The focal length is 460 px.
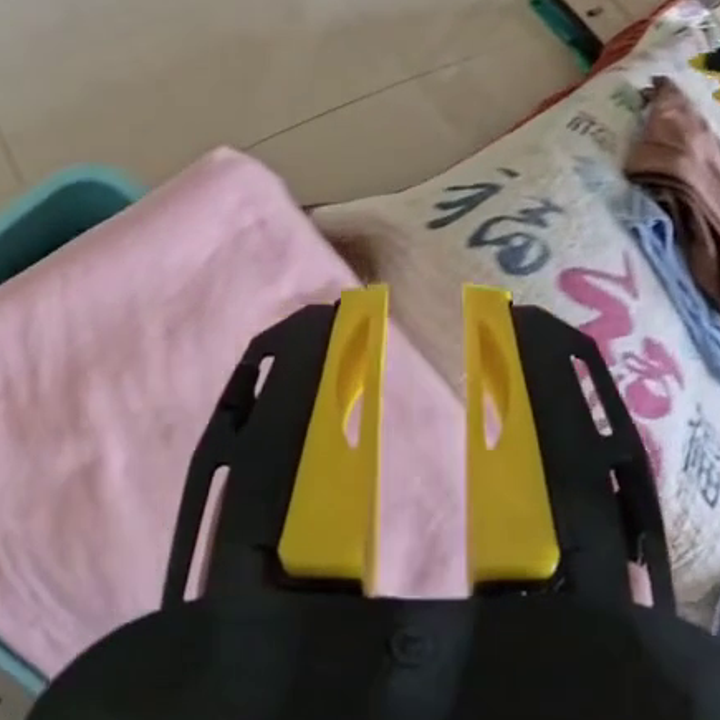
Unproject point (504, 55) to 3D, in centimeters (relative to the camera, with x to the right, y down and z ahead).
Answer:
(39.1, -85.4, 108.2)

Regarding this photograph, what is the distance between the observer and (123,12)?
2.009 feet

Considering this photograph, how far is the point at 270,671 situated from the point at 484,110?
1.158 metres

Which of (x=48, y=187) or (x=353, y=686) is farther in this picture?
(x=48, y=187)

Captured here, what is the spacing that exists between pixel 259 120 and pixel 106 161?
0.854 feet

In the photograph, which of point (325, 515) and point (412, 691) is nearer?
point (412, 691)

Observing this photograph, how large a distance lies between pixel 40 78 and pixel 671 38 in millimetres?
1508

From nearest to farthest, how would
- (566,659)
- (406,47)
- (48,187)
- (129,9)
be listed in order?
1. (566,659)
2. (48,187)
3. (129,9)
4. (406,47)

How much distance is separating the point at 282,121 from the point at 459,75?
0.530m

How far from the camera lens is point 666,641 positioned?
0.149 feet

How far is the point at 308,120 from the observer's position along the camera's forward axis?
74.6cm

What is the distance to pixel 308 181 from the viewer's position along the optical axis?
2.362 ft

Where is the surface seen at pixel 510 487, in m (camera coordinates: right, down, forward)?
(0.024, 0.021, 0.073)

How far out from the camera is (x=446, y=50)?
0.968 m

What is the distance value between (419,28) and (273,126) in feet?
1.839

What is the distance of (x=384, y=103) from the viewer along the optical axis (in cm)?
83.6

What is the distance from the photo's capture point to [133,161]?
588mm

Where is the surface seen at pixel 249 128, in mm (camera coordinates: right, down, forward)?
(-191, -366, 687)

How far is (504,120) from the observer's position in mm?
1003

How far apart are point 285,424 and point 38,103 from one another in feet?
2.431

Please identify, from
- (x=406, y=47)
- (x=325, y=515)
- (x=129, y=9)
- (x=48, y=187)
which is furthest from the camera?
(x=406, y=47)

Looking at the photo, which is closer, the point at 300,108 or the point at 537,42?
the point at 300,108

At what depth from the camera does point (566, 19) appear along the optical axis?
125.6 centimetres
